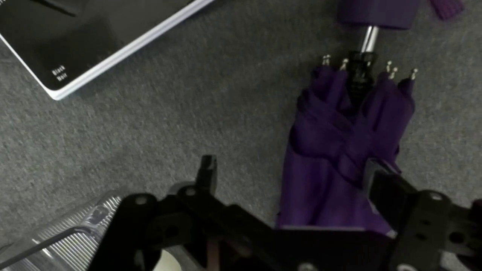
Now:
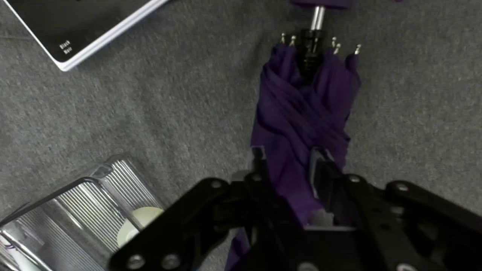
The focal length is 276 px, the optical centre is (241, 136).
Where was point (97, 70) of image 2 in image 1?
[91, 96]
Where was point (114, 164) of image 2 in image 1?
[109, 202]
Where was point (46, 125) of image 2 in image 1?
[28, 159]
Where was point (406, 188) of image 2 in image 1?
on the gripper
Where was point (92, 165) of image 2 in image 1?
[82, 202]
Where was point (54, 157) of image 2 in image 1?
[37, 193]
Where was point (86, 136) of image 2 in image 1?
[76, 169]
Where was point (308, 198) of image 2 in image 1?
hidden
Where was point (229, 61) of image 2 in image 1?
[246, 85]
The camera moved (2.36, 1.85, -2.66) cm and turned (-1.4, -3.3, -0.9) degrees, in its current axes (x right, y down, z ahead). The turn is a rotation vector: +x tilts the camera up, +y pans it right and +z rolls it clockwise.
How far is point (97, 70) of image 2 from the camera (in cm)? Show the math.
Match in image 1: (91, 96)
Lens distortion: small
Without the rotation = (91, 96) rotated by (1.4, 3.3, 0.9) degrees = (111, 88)
Parallax in y = 88 - 70 = 18 px
Pixels from centre = 88 - 136 = -48 px
Depth = (focal length * move down - pixels from centre * move ahead) / parallax = (276 * 1.85 - (-48) * (-2.66)) / 18 = (510.6 - 127.68) / 18 = 382.92 / 18 = 21.3 cm
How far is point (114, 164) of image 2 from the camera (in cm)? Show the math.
Match in image 1: (109, 202)
Lens distortion: small
Without the rotation = (109, 202) rotated by (1.4, 3.3, 0.9) degrees = (128, 191)
Parallax in y = 191 - 164 = 27 px
Pixels from centre = 191 - 136 = 55 px
Depth = (focal length * move down - pixels from centre * move ahead) / parallax = (276 * 1.85 - 55 * (-2.66)) / 27 = (510.6 - (-146.3)) / 27 = 656.9 / 27 = 24.3 cm
